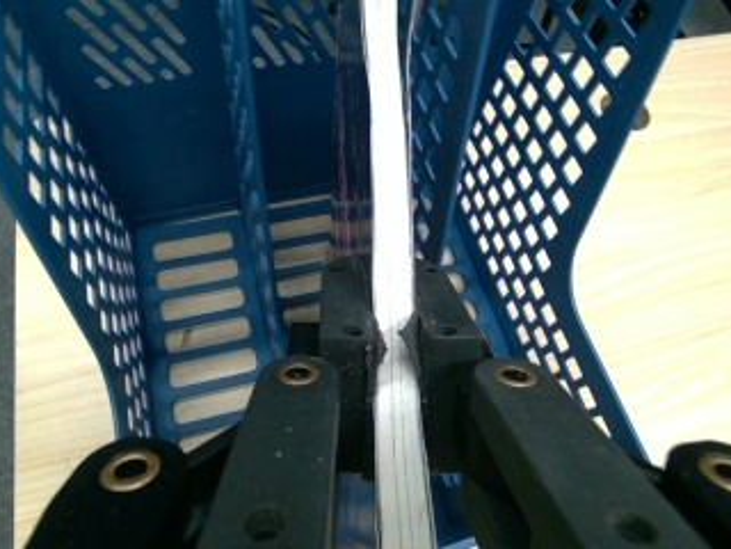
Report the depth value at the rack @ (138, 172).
approximately 31.8 centimeters
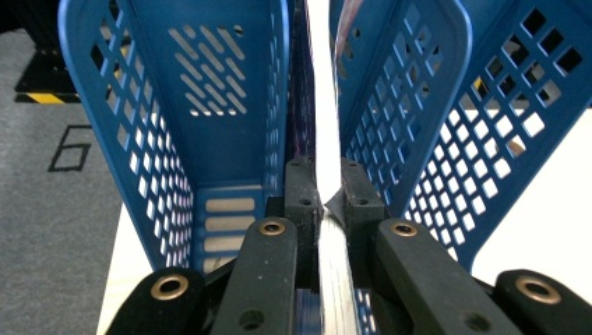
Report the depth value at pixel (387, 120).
approximately 21.8 centimeters
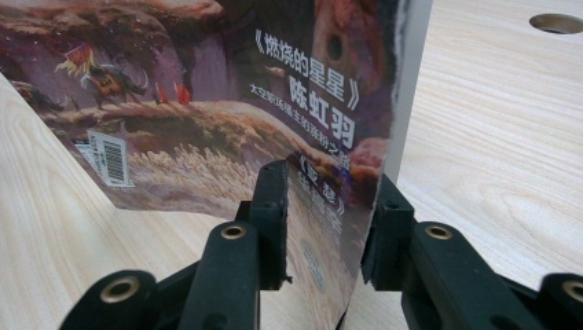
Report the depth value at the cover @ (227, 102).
approximately 11.6 centimeters
